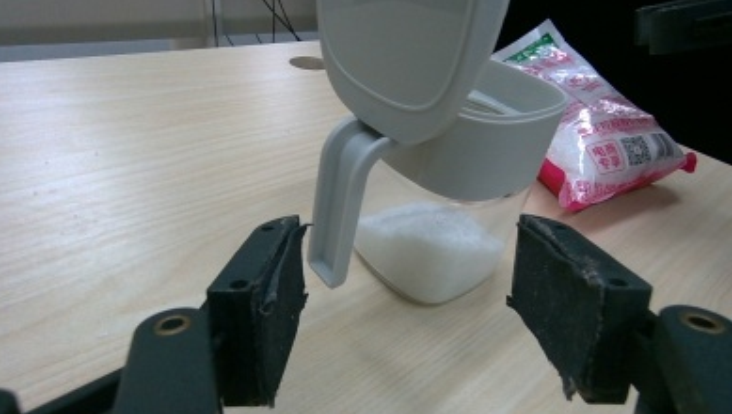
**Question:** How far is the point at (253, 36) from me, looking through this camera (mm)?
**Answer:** approximately 1699 millimeters

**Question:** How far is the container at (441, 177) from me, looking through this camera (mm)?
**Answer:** approximately 160 millimeters

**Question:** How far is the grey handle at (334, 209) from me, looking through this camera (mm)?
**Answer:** approximately 164 millimeters

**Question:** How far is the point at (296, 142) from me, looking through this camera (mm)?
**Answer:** approximately 327 millimeters

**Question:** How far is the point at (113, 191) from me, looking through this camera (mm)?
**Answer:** approximately 250 millimeters

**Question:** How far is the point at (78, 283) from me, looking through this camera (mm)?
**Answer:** approximately 193 millimeters

